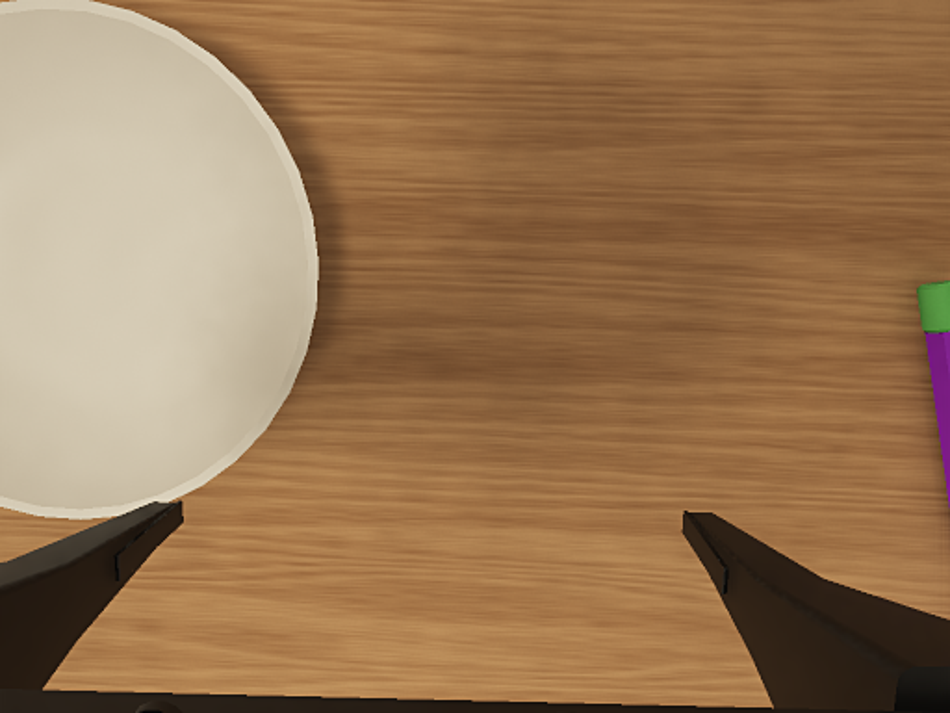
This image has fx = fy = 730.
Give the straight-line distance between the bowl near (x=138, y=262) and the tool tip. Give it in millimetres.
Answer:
153
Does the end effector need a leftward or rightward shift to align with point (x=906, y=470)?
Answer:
right
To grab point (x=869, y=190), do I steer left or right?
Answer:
right
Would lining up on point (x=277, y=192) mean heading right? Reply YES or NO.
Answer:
NO
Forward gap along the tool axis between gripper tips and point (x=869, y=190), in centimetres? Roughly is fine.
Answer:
11
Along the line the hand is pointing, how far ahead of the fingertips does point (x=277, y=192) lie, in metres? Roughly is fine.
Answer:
0.09
